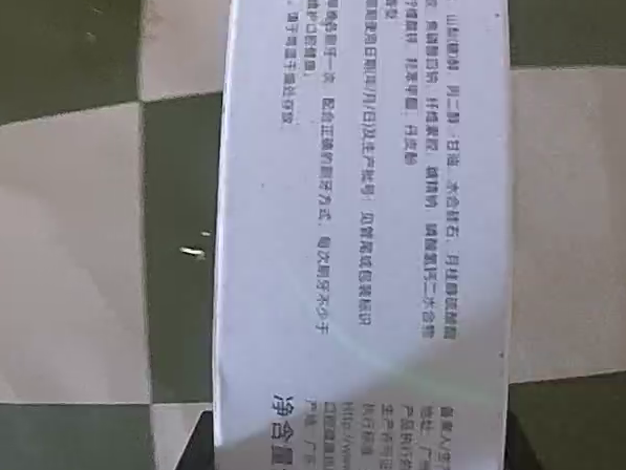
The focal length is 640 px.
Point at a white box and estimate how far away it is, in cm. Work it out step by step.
Position in the image: (364, 211)
Edge pixels: (214, 376), (505, 385)
Size in pixels = √((505 − 214)² + (385 − 376)²) = 291 px
Real size ≈ 4.6 cm
Depth = focal length × real size / size in pixels = 640 × 4.6 / 291 = 10.1 cm
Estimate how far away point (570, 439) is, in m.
0.170
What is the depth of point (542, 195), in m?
0.176
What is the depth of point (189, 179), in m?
0.181
